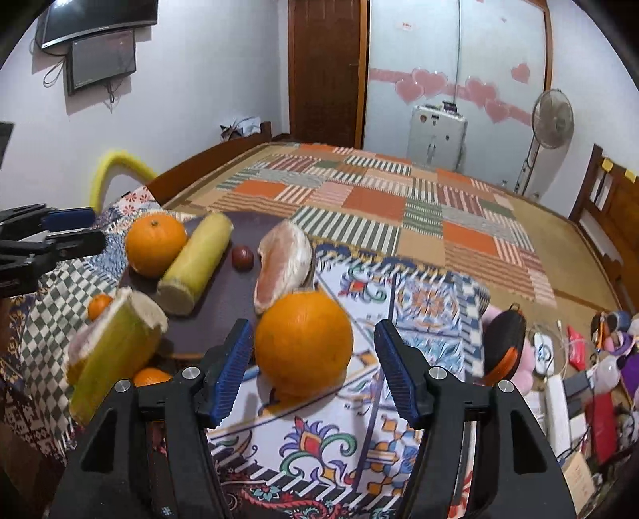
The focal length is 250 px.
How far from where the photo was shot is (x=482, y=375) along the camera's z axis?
0.143 meters

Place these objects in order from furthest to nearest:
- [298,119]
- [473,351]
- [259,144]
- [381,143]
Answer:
[298,119], [381,143], [259,144], [473,351]

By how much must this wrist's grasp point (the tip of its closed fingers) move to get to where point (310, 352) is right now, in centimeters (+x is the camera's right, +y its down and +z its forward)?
(-0.2, 0.7, -1.3)

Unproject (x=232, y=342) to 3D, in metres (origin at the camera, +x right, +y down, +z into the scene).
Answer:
(-0.032, 0.031, 0.092)

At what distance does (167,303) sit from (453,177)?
1.189 metres

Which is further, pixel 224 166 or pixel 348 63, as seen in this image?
pixel 348 63

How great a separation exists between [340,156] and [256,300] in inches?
40.74

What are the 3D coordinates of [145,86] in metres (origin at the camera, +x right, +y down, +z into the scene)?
(-0.940, -1.011, 0.877)

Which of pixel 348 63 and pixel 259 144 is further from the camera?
pixel 348 63

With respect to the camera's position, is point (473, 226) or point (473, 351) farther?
point (473, 226)

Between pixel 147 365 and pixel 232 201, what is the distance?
67.7 centimetres

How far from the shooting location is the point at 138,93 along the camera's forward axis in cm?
85.8

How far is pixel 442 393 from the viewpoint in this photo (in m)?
0.062

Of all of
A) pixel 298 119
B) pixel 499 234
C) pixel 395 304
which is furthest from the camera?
pixel 298 119

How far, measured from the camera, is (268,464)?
109 millimetres

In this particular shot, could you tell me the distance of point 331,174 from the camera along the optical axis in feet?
2.888

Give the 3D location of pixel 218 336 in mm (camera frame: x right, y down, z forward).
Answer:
(-66, 51, 162)

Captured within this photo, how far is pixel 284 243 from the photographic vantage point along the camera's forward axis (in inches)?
7.84

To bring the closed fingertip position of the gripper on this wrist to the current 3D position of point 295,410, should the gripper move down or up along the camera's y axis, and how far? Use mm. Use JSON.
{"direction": "down", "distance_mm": 56}

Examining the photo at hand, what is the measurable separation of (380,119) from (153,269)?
6.501 ft

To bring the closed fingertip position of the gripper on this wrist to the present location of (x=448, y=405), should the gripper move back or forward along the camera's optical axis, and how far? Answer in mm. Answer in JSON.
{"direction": "back", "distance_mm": 72}

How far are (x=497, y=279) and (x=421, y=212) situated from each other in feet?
1.007

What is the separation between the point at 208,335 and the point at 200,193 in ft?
2.545

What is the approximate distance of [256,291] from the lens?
18.1 cm

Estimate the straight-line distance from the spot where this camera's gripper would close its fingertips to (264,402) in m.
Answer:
0.062

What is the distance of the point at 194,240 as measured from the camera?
0.666 feet

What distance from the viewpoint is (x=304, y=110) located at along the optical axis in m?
2.314
